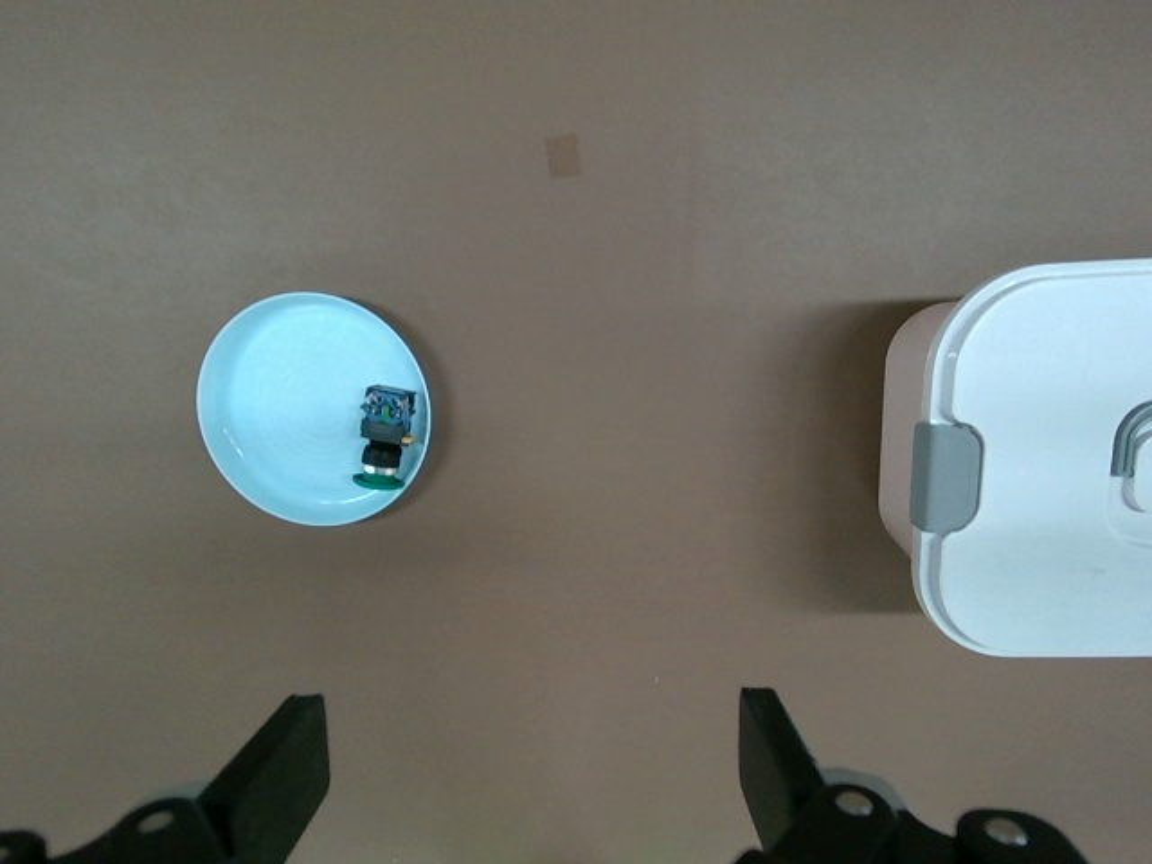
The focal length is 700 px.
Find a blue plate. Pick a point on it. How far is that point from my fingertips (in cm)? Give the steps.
Where the fingertips would meet: pixel (537, 703), depth ~ 16.4 cm
Blue plate: pixel (290, 368), depth ~ 55.4 cm
Ahead = object depth - fingertip depth = 55.4 - 16.4 = 39.0 cm
Right of the fingertips ~ -22.2 cm
Down from the fingertips ~ -11.9 cm
Straight-line distance = sqrt(ahead**2 + right**2 + down**2) = sqrt(39.0**2 + (-22.2)**2 + (-11.9)**2) = 46.4 cm
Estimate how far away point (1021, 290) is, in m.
0.375
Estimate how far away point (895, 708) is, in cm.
59.9
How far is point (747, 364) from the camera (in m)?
0.544
